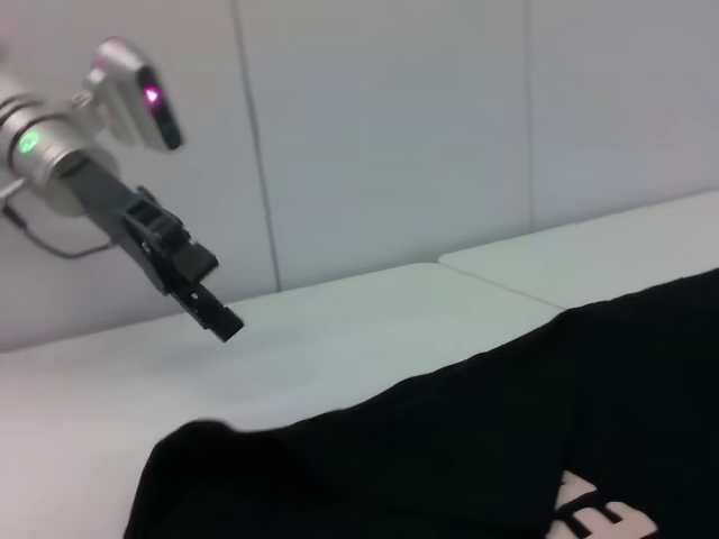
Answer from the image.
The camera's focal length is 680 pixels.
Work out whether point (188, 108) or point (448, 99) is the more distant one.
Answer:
Point (448, 99).
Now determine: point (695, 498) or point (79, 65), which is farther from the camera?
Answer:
Point (79, 65).
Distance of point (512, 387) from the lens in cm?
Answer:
About 51.8 cm.
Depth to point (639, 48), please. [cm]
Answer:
About 99.0 cm.
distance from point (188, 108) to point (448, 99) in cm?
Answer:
About 33.2 cm.
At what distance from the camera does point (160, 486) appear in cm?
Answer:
About 42.6 cm.
